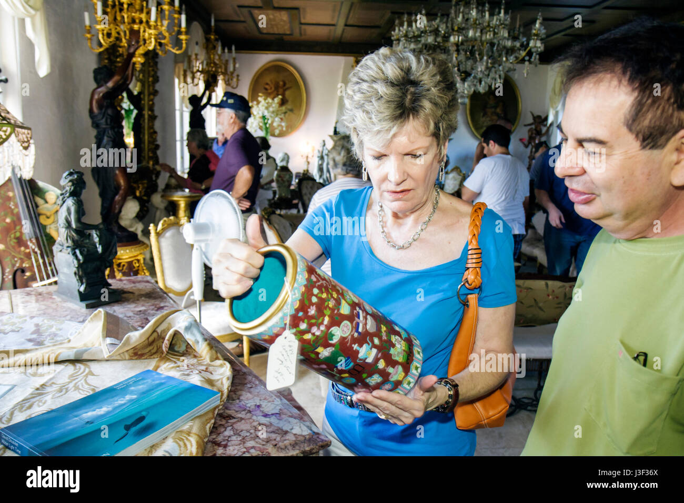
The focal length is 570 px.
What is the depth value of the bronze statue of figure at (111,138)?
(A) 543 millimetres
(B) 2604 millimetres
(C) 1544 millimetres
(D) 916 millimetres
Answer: B
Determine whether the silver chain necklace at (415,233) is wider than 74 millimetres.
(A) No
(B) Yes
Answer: B
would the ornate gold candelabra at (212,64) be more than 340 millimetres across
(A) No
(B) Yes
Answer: B
